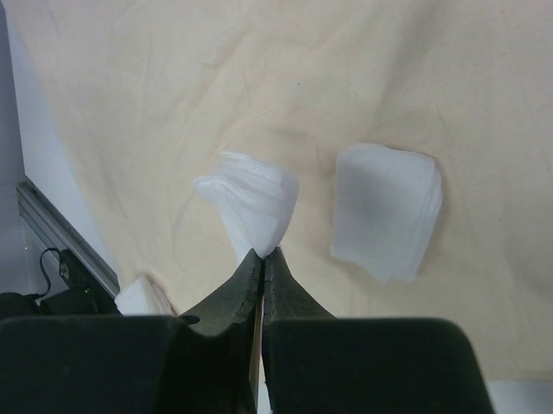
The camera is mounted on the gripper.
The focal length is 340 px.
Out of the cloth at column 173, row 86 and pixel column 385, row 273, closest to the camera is pixel column 385, row 273.
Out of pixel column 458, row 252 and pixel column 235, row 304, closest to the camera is pixel column 235, row 304.
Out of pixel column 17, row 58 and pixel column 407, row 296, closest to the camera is pixel column 407, row 296.
